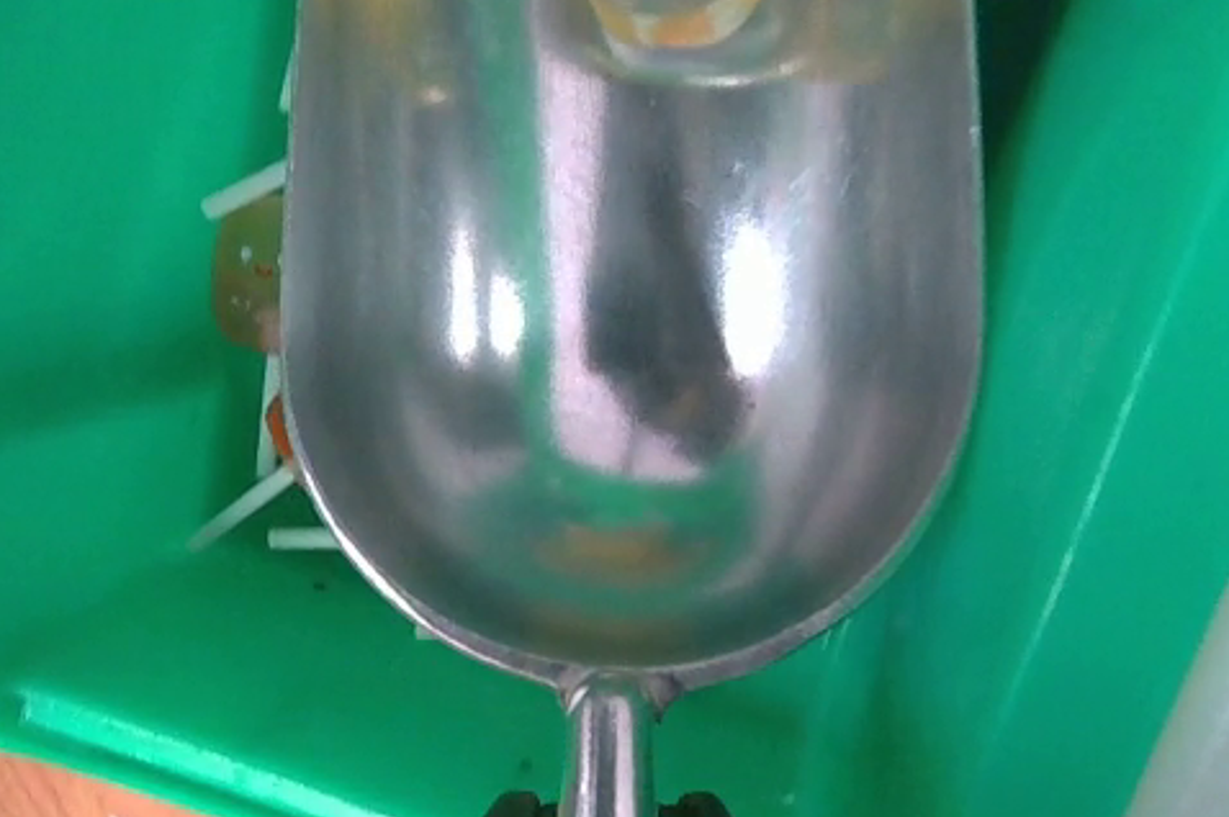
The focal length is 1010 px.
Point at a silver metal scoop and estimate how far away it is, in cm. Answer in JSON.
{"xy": [633, 317], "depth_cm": 9.4}
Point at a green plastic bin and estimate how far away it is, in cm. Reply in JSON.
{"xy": [16, 404], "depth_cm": 11.9}
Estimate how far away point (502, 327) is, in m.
0.09
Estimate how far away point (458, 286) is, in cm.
9.3
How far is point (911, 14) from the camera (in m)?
0.09
